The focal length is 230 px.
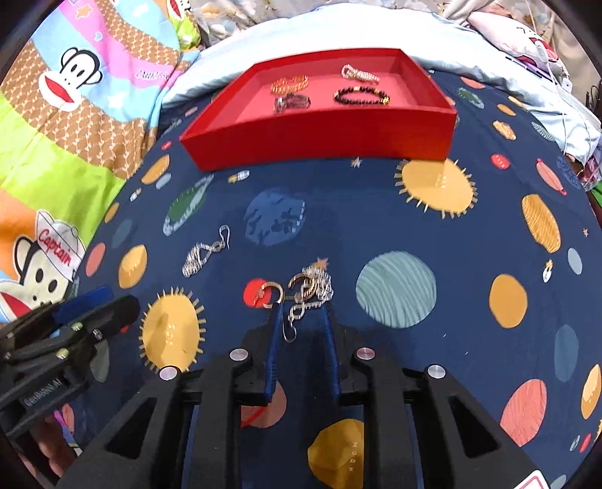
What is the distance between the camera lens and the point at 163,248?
187mm

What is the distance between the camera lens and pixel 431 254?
132 millimetres

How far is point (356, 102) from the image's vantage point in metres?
0.223

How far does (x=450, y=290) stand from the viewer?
11.8 centimetres

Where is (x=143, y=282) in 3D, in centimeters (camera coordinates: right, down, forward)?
(-14.3, 2.7, 17.4)

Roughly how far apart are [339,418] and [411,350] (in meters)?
0.054

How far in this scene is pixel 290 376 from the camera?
0.118 metres

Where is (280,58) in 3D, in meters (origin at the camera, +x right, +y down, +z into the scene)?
(-0.036, -0.313, 0.275)

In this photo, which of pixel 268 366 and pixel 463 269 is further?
pixel 463 269

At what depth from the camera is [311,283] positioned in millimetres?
141

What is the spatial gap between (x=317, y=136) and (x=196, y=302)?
15.6 cm

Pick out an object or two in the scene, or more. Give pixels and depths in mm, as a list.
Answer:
- silver flower earring [205, 253]: 171 mm
- red tray [320, 139]: 171 mm

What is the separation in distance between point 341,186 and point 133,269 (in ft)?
0.679

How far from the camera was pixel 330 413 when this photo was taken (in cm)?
10.3

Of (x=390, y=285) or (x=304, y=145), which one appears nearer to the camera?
(x=390, y=285)

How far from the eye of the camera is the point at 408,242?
139mm

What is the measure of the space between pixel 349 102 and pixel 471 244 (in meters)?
0.205

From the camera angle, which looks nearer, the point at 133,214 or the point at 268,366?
the point at 268,366
